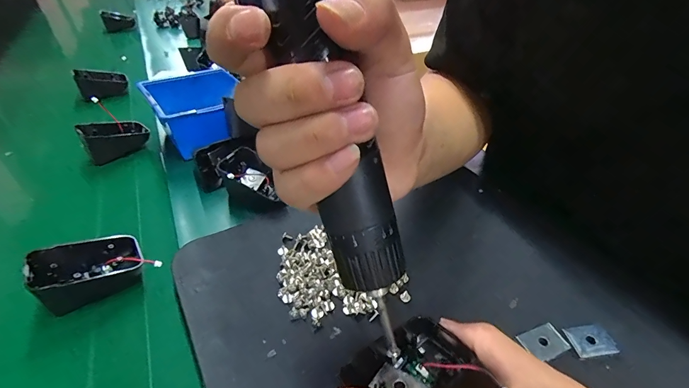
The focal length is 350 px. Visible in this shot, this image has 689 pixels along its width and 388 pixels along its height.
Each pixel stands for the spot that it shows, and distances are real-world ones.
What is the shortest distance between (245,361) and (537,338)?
7.41 inches

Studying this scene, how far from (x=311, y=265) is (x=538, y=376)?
6.39 inches

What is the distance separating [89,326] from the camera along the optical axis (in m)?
0.262

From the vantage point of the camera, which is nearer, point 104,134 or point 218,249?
point 218,249

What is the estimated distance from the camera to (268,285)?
0.263 m

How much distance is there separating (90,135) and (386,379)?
39.0cm

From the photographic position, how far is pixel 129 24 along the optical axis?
0.824m

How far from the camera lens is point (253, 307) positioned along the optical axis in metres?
0.248

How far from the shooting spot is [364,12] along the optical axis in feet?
0.413

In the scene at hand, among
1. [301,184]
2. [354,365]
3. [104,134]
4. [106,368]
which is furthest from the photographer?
[104,134]

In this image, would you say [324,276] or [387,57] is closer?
[387,57]

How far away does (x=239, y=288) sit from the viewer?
263mm

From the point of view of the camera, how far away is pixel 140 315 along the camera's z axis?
0.271 m

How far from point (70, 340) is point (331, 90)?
0.885 feet

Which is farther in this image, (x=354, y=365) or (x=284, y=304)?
(x=284, y=304)

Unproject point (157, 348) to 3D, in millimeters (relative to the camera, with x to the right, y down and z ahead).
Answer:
(-140, 116, 263)

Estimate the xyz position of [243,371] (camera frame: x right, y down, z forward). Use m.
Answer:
(-0.062, 0.109, 0.217)

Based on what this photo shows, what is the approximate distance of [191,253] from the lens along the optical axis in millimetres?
286

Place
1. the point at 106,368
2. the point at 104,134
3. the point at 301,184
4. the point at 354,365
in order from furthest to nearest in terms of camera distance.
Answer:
the point at 104,134
the point at 106,368
the point at 354,365
the point at 301,184

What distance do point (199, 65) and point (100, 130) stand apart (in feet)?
0.662

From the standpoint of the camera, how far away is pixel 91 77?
0.527m

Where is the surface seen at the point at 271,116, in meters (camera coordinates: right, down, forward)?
(-0.029, -0.031, 0.141)

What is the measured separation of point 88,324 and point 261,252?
0.135 m
